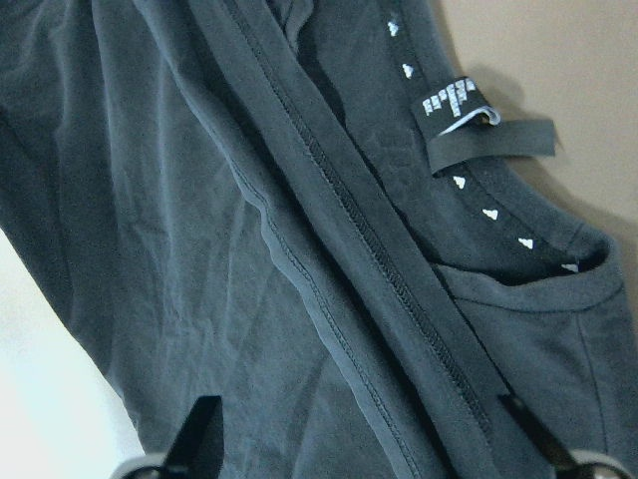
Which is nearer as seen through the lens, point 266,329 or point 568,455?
point 568,455

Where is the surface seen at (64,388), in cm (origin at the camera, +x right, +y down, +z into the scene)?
(-25.4, 14.9, 45.6)

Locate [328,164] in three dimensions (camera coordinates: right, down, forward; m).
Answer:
(0.004, -0.039, 0.246)

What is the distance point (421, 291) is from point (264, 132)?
126 millimetres

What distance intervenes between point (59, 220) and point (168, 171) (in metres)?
0.134

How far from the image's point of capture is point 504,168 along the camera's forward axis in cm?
20.0

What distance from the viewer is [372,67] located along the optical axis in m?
0.230

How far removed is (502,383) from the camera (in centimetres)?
21.1

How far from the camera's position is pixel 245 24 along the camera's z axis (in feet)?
0.856

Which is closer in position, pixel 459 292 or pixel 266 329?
pixel 459 292

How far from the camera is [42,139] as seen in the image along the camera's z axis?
0.372 metres

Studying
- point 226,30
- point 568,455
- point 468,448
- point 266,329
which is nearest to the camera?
point 568,455

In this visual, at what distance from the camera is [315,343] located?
27.9cm

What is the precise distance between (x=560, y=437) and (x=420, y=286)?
0.292 ft

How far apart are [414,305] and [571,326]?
69mm

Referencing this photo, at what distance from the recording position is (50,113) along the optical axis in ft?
1.202

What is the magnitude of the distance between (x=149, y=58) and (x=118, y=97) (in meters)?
0.040

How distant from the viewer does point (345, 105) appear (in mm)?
240

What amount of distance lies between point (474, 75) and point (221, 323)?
22.3cm

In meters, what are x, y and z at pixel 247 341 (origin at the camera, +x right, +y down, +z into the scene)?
(-0.049, 0.070, 0.310)

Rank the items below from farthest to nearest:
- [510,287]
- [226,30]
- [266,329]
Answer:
1. [266,329]
2. [226,30]
3. [510,287]

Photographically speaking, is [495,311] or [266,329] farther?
[266,329]

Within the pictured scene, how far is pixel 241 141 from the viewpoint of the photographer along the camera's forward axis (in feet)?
0.887
